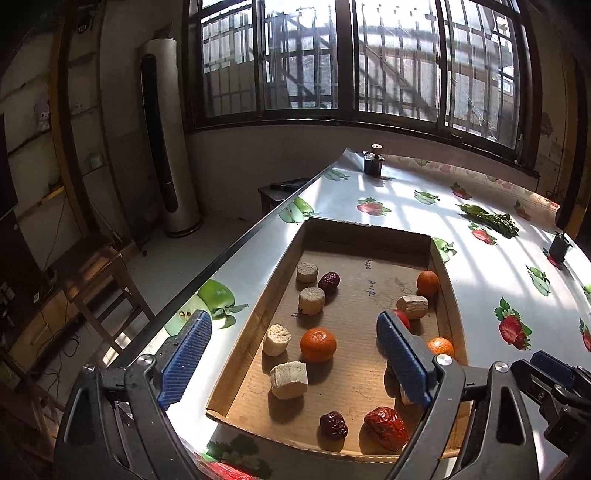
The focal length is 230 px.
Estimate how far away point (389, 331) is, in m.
0.092
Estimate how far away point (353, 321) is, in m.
0.232
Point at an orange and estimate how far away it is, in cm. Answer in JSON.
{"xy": [317, 344], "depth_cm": 18.7}
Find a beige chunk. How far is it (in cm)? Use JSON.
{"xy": [313, 297], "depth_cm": 23.8}
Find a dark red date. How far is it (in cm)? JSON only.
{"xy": [388, 429], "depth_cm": 11.9}
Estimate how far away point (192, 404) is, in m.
0.156
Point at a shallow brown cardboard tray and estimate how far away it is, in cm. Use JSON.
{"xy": [378, 264], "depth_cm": 30.9}
